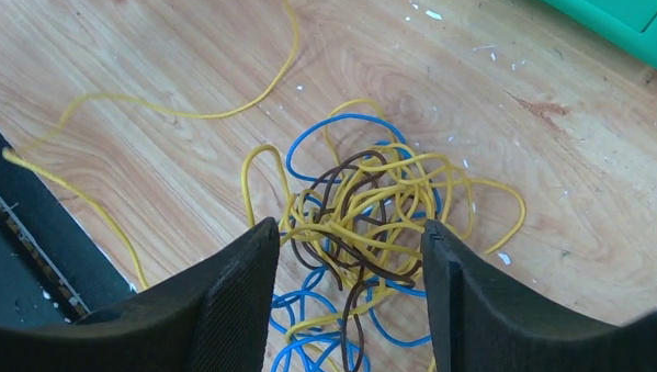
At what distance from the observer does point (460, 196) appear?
216mm

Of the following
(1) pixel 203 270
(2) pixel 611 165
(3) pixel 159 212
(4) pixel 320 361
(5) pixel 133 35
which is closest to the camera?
(1) pixel 203 270

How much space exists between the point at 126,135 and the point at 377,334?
0.181 meters

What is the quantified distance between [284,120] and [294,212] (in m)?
0.051

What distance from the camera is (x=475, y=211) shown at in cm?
21.3

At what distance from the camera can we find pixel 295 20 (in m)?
0.259

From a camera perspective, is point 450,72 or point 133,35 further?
point 133,35

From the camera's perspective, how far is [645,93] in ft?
0.648

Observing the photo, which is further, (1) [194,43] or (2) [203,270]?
(1) [194,43]

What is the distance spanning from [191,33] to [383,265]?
0.176 metres

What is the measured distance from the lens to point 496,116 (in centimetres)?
21.7

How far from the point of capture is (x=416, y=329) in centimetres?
21.3

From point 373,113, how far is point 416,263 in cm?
7.8

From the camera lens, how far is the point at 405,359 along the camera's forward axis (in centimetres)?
21.2

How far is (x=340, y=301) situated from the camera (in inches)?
8.89

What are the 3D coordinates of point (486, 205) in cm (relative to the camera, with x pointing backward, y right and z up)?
(-21.2, 7.3, -0.9)

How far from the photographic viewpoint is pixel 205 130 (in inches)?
10.43

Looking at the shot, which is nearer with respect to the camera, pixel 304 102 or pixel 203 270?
pixel 203 270

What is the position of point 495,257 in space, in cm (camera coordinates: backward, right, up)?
(-20.7, 7.5, -3.2)

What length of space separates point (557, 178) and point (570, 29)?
0.073m

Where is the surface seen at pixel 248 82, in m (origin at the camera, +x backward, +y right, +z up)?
(-0.262, -0.043, 0.057)

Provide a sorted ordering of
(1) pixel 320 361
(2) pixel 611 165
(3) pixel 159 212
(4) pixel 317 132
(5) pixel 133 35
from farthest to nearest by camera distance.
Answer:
(5) pixel 133 35 → (3) pixel 159 212 → (4) pixel 317 132 → (1) pixel 320 361 → (2) pixel 611 165

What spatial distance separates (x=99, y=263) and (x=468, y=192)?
20.7cm
